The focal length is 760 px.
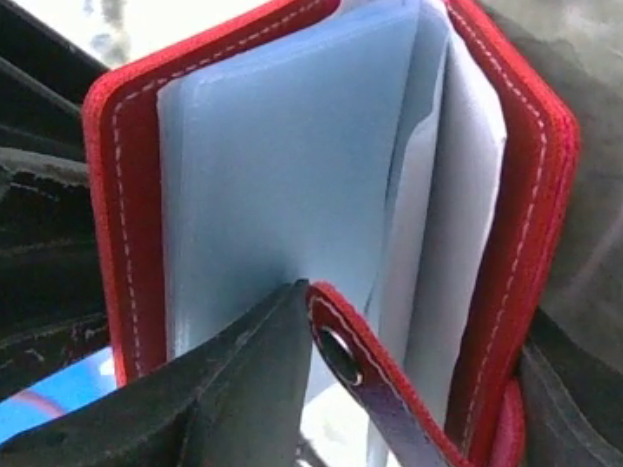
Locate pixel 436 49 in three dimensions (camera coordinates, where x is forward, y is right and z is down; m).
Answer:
(0.128, 0.022, -0.032)

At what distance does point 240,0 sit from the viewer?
236 millimetres

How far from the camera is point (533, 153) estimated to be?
0.104 m

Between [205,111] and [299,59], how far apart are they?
0.017 metres

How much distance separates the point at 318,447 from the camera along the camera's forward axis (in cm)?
26.8

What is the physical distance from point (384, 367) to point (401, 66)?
2.03 inches

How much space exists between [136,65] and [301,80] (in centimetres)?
2.5

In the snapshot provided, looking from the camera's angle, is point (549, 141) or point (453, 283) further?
point (453, 283)

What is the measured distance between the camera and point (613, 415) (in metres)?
0.078

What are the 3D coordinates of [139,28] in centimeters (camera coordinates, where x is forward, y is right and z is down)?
(33.8, -7.3, -8.9)

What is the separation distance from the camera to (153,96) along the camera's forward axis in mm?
111

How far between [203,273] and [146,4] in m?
0.229

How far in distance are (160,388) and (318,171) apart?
0.048 meters

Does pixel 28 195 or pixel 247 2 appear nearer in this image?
pixel 28 195

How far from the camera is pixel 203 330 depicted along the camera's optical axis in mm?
129

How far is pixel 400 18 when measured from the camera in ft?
0.416

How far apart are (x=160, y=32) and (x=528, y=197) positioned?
0.783ft

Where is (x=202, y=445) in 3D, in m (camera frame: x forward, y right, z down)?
(0.084, -0.011, 0.022)

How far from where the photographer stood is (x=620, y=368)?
12.6 centimetres

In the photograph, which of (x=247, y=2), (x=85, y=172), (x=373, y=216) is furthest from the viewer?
(x=247, y=2)

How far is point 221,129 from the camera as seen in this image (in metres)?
0.114

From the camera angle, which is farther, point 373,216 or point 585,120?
point 373,216

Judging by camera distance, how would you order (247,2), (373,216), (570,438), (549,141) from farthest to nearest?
(247,2) → (373,216) → (549,141) → (570,438)
